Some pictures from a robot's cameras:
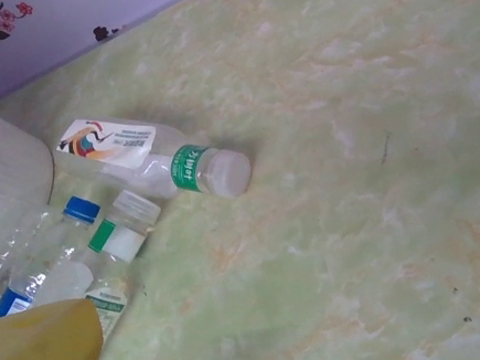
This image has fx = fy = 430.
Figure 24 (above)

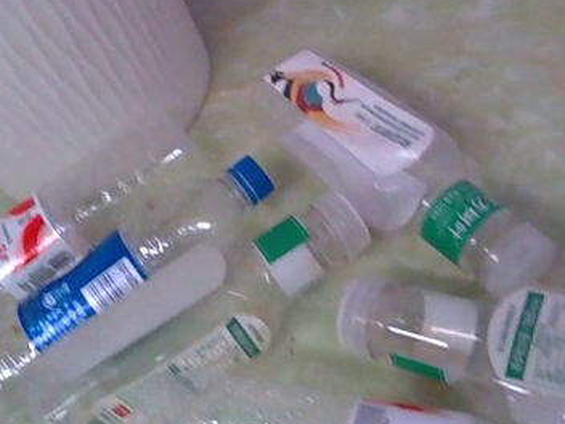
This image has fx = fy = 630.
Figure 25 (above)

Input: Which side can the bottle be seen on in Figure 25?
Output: Right
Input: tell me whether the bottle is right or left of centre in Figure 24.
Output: Left
